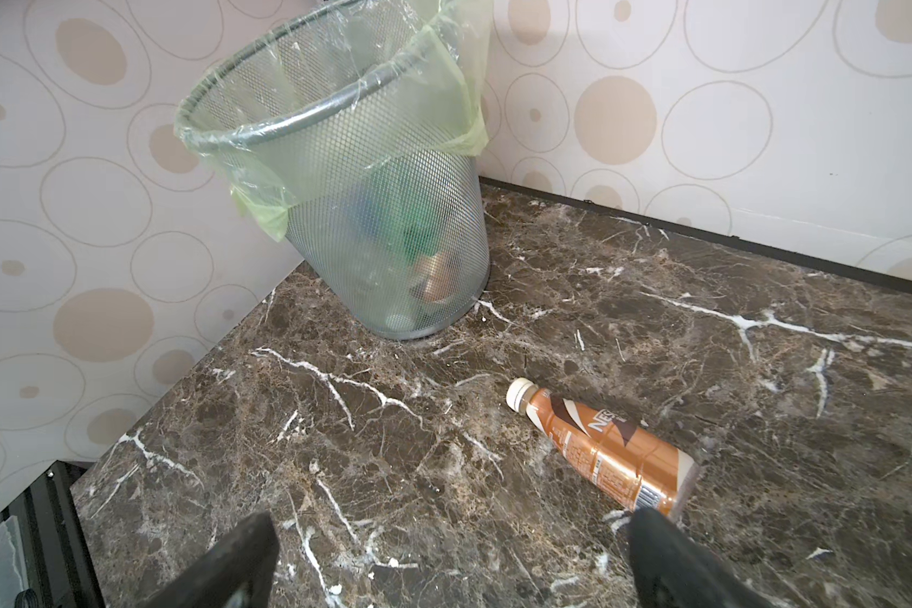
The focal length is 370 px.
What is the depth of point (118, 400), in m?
0.55
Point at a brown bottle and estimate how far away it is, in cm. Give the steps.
Pixel: (635, 466)
Edge pixels: (580, 473), (616, 415)
Span in pixels = sqrt((616 - 580)**2 + (473 - 415)**2) = 68 px
Physical span ~ 5.4 cm
Depth = focal length * physical span / span in pixels = 370 * 5.4 / 68 = 29.4 cm
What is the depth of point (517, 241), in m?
0.53
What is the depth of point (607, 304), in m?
0.43
